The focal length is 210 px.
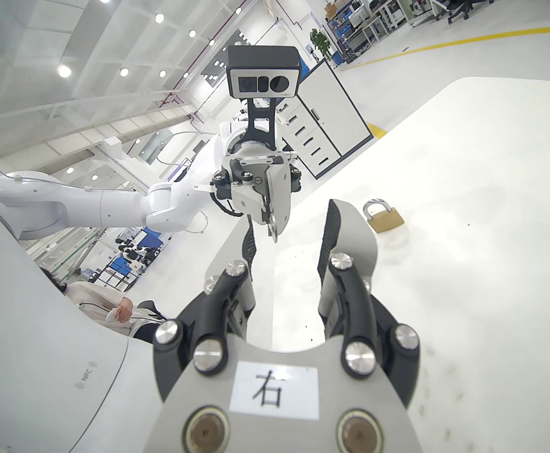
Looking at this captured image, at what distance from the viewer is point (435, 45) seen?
2695 millimetres

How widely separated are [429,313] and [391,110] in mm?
2797

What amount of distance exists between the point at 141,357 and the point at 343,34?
670.5 cm

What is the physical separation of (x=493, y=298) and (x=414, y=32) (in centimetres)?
571.9

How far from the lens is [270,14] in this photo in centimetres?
525.6

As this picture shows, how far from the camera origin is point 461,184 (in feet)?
0.915

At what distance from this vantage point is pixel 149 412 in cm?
27.6

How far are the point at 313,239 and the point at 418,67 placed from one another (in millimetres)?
3456

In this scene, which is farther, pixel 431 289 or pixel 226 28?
pixel 226 28

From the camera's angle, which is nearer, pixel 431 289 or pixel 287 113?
pixel 431 289

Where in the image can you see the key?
(274, 228)

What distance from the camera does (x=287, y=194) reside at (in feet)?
0.620

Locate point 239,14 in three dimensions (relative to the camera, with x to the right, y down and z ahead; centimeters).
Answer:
(-110.6, -531.2, 518.5)

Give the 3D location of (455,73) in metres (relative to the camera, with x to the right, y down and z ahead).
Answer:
(1.725, -1.377, 1.911)

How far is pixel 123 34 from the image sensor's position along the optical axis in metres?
3.486

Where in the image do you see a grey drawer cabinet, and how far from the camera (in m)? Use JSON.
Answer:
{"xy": [326, 128], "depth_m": 1.959}

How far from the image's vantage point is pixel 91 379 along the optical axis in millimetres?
267

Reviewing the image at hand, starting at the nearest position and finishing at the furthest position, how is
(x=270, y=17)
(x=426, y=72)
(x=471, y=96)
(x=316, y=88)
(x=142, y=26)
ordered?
(x=471, y=96) → (x=316, y=88) → (x=426, y=72) → (x=142, y=26) → (x=270, y=17)

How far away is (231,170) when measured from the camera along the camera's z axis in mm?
205

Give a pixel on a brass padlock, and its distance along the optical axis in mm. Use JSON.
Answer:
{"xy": [383, 216], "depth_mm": 309}
